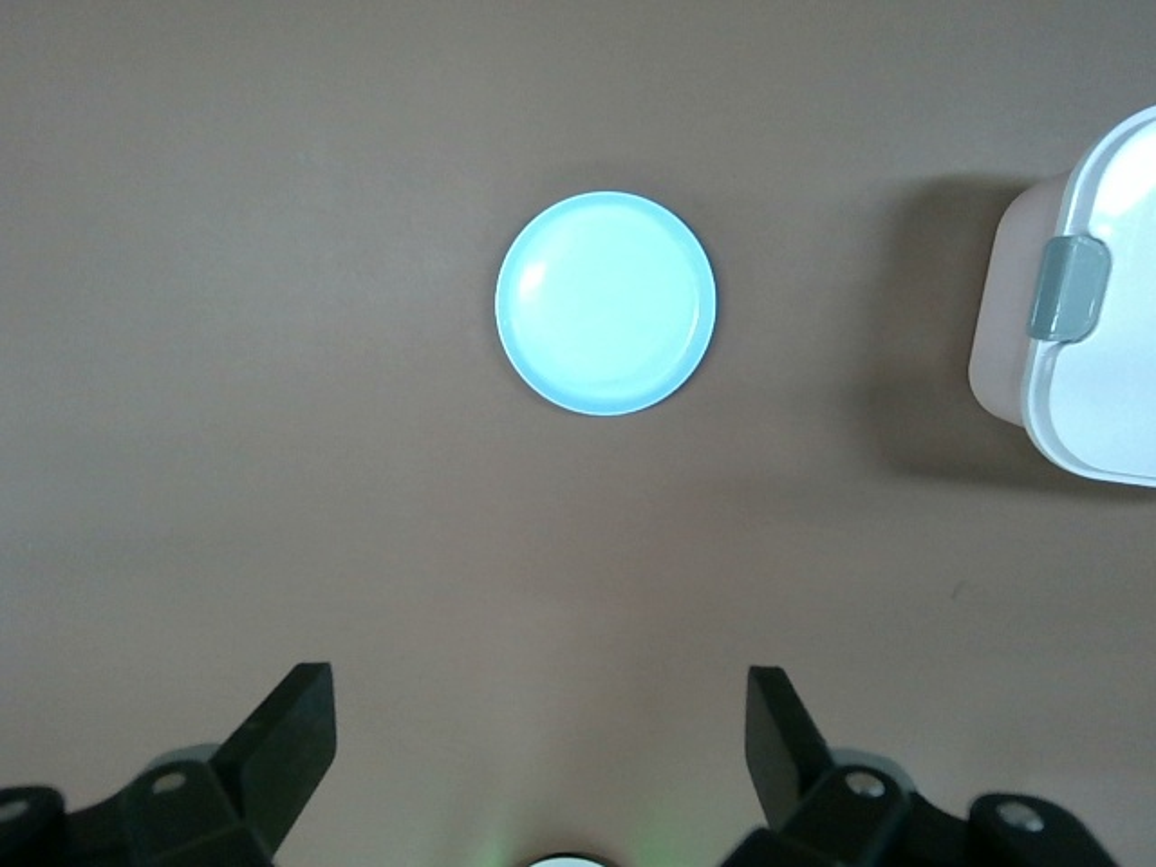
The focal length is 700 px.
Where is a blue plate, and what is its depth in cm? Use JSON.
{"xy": [604, 306], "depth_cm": 60.1}
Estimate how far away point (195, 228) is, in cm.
61.1
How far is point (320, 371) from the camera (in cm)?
62.9
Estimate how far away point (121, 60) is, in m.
0.59
